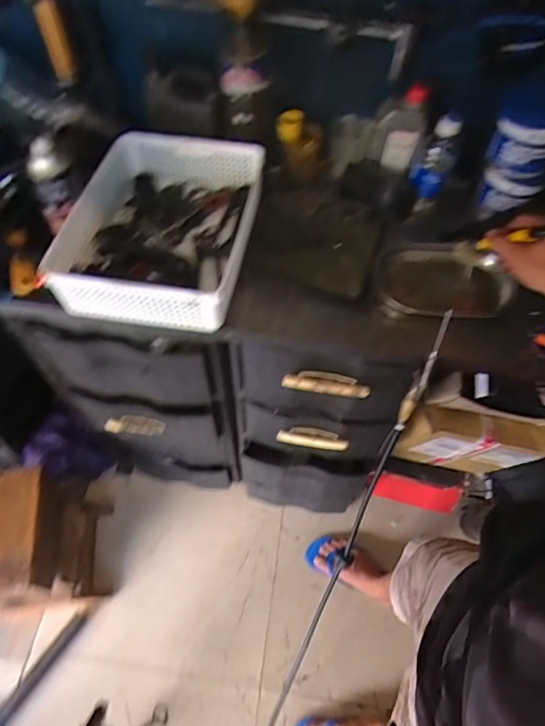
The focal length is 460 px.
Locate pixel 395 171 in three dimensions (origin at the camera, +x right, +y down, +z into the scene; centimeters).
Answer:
(21.8, -33.8, 81.7)

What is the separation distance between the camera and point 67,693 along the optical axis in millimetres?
1149

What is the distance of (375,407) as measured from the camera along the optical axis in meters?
0.839

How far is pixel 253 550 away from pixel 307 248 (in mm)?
924

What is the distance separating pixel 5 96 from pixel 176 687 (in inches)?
52.02

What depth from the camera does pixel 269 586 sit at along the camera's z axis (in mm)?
1275

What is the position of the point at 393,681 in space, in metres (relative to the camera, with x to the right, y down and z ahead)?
(0.314, 0.824, 1.198)

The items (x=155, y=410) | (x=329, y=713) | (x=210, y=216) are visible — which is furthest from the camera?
(x=329, y=713)

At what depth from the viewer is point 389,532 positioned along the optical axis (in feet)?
4.559

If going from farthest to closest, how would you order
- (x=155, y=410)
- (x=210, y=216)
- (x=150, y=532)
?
(x=150, y=532), (x=155, y=410), (x=210, y=216)

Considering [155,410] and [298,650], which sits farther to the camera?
[298,650]

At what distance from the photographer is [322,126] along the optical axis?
789 millimetres

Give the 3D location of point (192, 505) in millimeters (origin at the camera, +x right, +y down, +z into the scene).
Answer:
(-243, 429, 1396)

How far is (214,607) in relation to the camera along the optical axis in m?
1.246

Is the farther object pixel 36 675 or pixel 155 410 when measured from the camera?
pixel 36 675

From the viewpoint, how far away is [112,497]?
1386 millimetres

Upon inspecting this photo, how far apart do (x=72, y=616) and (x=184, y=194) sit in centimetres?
112.8

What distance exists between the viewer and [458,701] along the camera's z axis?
1.374ft

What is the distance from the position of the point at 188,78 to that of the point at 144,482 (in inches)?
43.53

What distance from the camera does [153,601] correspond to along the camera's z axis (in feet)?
4.051

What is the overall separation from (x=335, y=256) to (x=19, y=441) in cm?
108.4

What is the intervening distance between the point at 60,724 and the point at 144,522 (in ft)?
1.598

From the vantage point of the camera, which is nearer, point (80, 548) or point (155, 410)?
point (155, 410)
